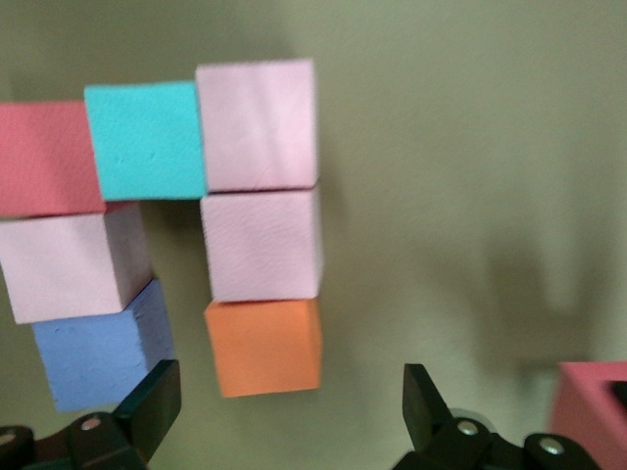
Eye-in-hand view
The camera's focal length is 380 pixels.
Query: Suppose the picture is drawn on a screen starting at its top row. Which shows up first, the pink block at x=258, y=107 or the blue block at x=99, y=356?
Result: The pink block
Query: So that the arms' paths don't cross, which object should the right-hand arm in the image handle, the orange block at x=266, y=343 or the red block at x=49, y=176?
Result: The orange block
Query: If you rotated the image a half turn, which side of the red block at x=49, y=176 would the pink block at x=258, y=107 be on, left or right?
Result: Left
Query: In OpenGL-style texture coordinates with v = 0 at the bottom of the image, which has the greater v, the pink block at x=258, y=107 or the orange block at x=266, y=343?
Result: The pink block
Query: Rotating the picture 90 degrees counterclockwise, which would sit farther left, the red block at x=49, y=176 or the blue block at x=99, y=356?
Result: The red block
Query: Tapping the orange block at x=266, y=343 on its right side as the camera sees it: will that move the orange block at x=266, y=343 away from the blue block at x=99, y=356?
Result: No
